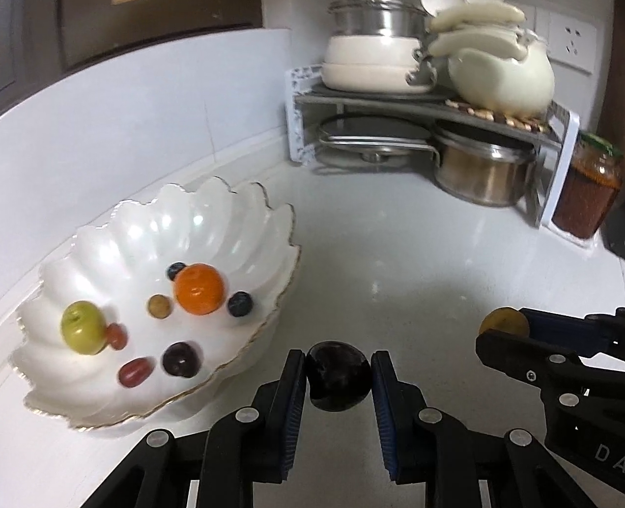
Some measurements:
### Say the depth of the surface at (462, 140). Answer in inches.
roughly 13.0 in

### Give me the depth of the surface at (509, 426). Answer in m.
roughly 0.149 m

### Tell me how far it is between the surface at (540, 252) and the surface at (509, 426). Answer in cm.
roughly 23.4 cm

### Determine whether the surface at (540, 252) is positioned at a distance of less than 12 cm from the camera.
no

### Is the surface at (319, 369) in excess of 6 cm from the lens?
yes

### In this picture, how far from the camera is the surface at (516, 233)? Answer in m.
roughly 0.321 m

